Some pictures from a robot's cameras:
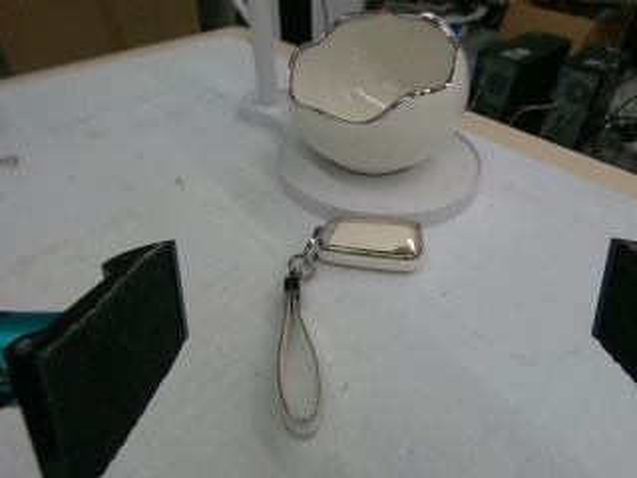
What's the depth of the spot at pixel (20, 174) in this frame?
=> 368 millimetres.
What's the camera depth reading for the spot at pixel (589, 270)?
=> 272 millimetres.
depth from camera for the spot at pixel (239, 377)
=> 222 millimetres.
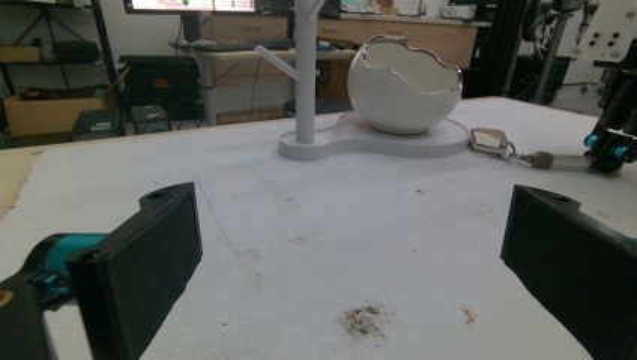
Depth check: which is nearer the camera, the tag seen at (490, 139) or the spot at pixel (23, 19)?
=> The tag seen at (490, 139).
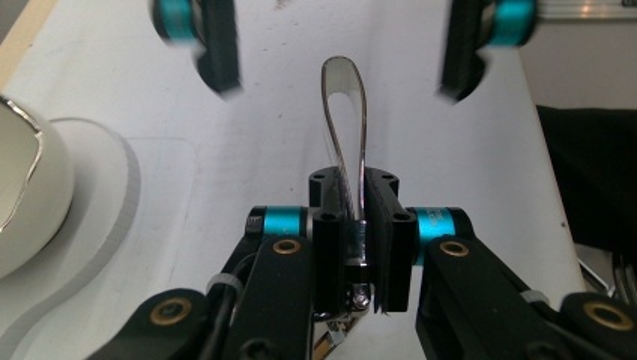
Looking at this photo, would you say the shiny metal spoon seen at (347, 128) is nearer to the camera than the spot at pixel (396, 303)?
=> No.
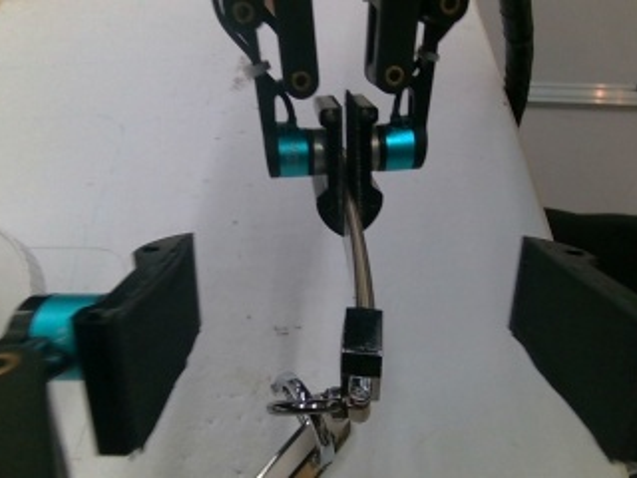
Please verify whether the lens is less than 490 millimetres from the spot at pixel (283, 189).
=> Yes.
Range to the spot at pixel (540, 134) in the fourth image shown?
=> 1130 millimetres.
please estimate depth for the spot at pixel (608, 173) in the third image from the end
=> 345 millimetres.
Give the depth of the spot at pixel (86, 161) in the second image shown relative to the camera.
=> 325 millimetres.
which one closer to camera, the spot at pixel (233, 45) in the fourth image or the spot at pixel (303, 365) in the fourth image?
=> The spot at pixel (303, 365) in the fourth image.
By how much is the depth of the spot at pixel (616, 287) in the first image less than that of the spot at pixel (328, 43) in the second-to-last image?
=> 224 millimetres.
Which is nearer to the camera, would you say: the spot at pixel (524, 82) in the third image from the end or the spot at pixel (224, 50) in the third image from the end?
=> The spot at pixel (224, 50) in the third image from the end.
